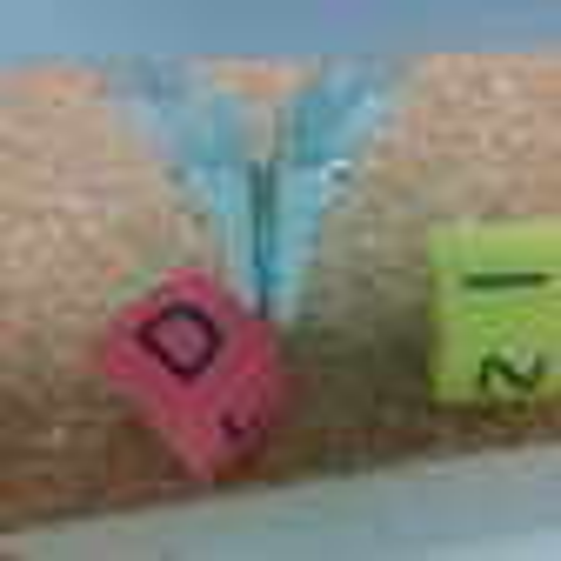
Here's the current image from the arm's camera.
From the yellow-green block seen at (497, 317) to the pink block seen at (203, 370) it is 7.1 centimetres.
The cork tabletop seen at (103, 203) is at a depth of 24.4 centimetres.
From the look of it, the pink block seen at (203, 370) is 16.2 centimetres from the camera.
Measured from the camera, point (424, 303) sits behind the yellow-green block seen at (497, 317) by 2.8 centimetres.
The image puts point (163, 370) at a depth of 16.3 centimetres.
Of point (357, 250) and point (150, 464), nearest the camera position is point (150, 464).
